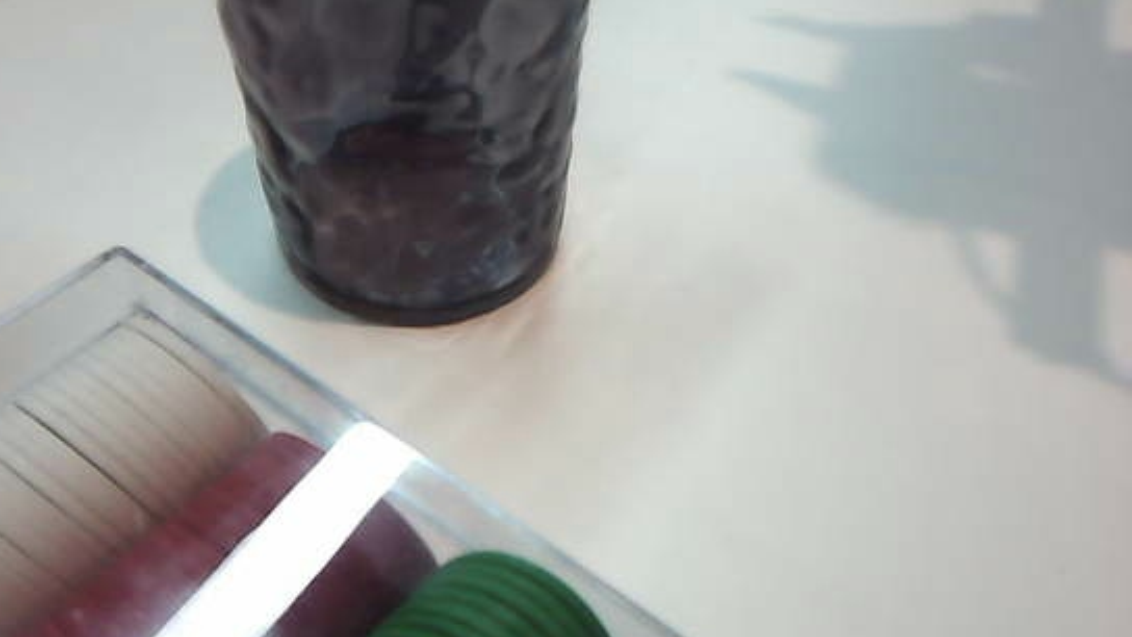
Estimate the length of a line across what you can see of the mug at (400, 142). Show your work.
True size ≈ 6.8 cm
Edges: (252, 142), (571, 142)
Size in the image = 571 - 252 = 319 px
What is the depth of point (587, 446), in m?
0.201
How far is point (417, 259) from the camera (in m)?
0.206
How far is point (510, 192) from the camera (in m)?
0.199
